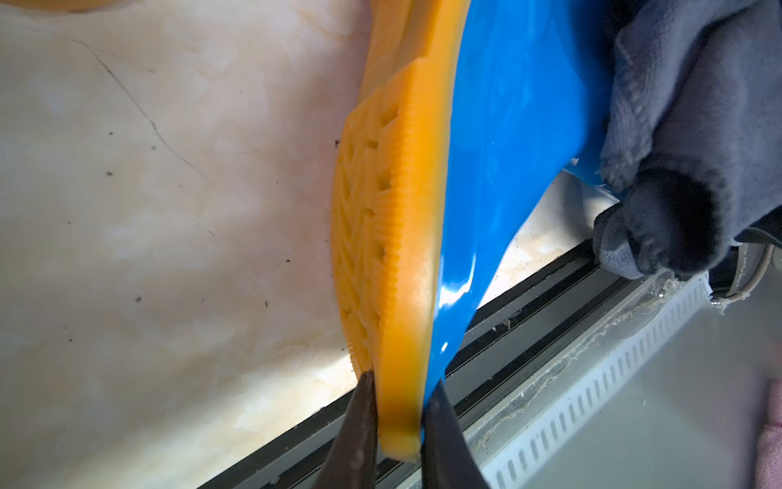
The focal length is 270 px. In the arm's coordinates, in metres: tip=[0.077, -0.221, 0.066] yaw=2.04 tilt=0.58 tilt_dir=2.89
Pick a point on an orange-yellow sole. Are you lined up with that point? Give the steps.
Orange-yellow sole: pixel (392, 160)
Spot straight below the gripper: (393, 392)
Error right in the image ≈ -0.010 m
Error up in the image ≈ 0.069 m
Image right, in the arm's axes = (cos(yaw), sin(yaw)) = (cos(2.04), sin(2.04)) = (-0.452, 0.892)
Image up, in the arm's axes = (-sin(yaw), cos(yaw)) = (-0.892, -0.452)
Move = error right × image right + error up × image up = -0.010 × (-0.452, 0.892) + 0.069 × (-0.892, -0.452) = (-0.057, -0.040) m
Target = tip + move = (0.077, -0.221) + (-0.057, -0.040) = (0.020, -0.261) m
Distance to move = √((-0.057)² + (-0.040)²) = 0.070 m
Lined up (within 0.02 m)? 0.070 ≥ 0.02, so no
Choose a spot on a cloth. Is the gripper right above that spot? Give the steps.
Cloth: pixel (690, 155)
Spot straight below the gripper: (393, 392)
Error right in the image ≈ 0.134 m
Error up in the image ≈ 0.082 m
Image right, in the arm's axes = (cos(yaw), sin(yaw)) = (cos(2.04), sin(2.04)) = (-0.452, 0.892)
Image up, in the arm's axes = (-sin(yaw), cos(yaw)) = (-0.892, -0.452)
Move = error right × image right + error up × image up = 0.134 × (-0.452, 0.892) + 0.082 × (-0.892, -0.452) = (-0.134, 0.082) m
Target = tip + move = (0.077, -0.221) + (-0.134, 0.082) = (-0.057, -0.139) m
Distance to move = √((-0.134)² + 0.082²) = 0.157 m
Lined up (within 0.02 m)? 0.157 ≥ 0.02, so no
